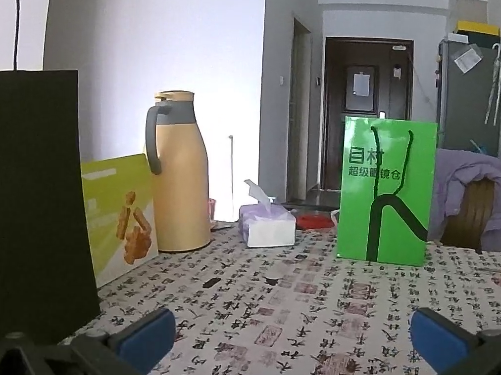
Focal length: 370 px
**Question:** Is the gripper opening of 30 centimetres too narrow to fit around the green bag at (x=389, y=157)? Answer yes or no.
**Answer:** no

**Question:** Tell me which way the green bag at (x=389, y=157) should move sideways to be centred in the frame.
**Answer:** left

